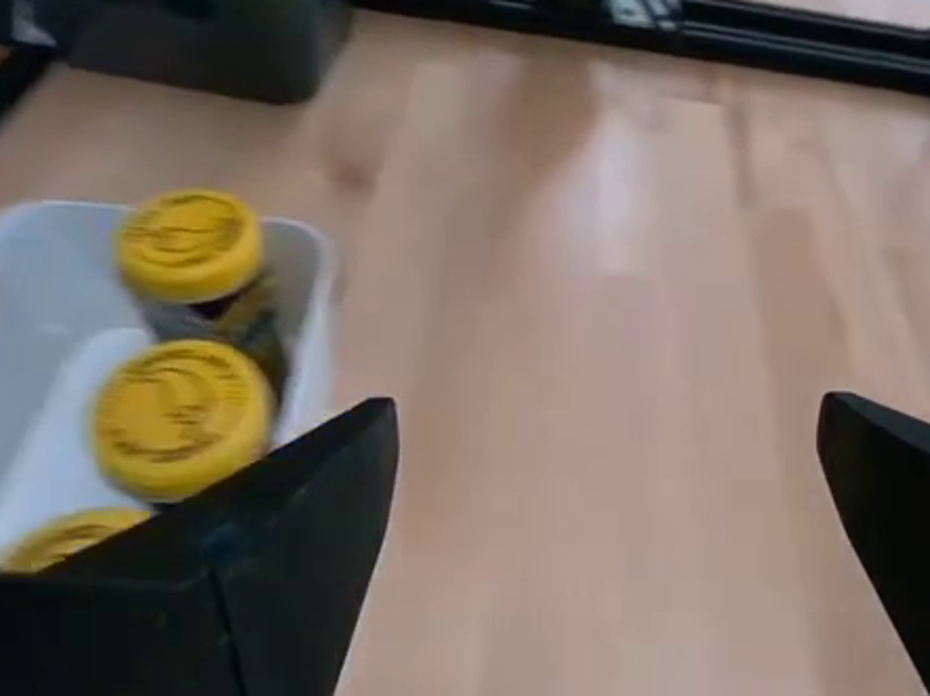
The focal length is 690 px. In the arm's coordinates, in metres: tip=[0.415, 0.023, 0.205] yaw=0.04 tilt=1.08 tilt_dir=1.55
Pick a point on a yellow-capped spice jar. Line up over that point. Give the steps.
Yellow-capped spice jar: pixel (196, 278)
Going straight down, the gripper lands: below the picture
Error right in the picture ≈ -0.115 m
Error up in the picture ≈ 0.102 m
Picture right, in the arm's axes = (cos(yaw), sin(yaw)) = (cos(0.04), sin(0.04)) = (0.999, 0.040)
Picture up, in the arm's axes = (-sin(yaw), cos(yaw)) = (-0.040, 0.999)
Move = error right * picture right + error up * picture up = -0.115 * (0.999, 0.040) + 0.102 * (-0.040, 0.999) = (-0.119, 0.097) m
Goal = tip + move = (0.415, 0.023) + (-0.119, 0.097) = (0.296, 0.120) m
Distance to move = sqrt((-0.119)^2 + 0.097^2) = 0.154 m
Already lined up (within 0.02 m)? 0.154 >= 0.02, so no
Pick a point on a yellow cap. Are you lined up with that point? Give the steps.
Yellow cap: pixel (184, 402)
Going straight down, the gripper lands: below the picture
Error right in the picture ≈ -0.102 m
Error up in the picture ≈ 0.051 m
Picture right, in the arm's axes = (cos(yaw), sin(yaw)) = (cos(0.04), sin(0.04)) = (0.999, 0.040)
Picture up, in the arm's axes = (-sin(yaw), cos(yaw)) = (-0.040, 0.999)
Move = error right * picture right + error up * picture up = -0.102 * (0.999, 0.040) + 0.051 * (-0.040, 0.999) = (-0.104, 0.047) m
Goal = tip + move = (0.415, 0.023) + (-0.104, 0.047) = (0.311, 0.070) m
Distance to move = sqrt((-0.104)^2 + 0.047^2) = 0.114 m
Lined up (within 0.02 m)? 0.114 >= 0.02, so no
